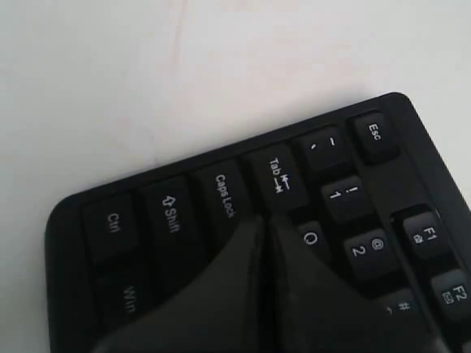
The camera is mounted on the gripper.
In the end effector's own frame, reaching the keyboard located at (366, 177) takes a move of 1.4 inches to the right, 0.6 inches up and 1.0 inches forward.
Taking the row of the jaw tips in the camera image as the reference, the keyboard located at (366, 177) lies above it.
